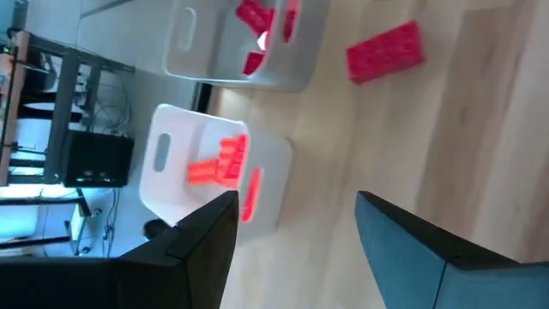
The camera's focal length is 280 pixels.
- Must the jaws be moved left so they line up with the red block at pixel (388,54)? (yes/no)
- No
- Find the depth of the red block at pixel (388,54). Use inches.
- 9.3 inches
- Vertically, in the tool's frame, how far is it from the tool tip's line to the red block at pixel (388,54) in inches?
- Up 2.2 inches
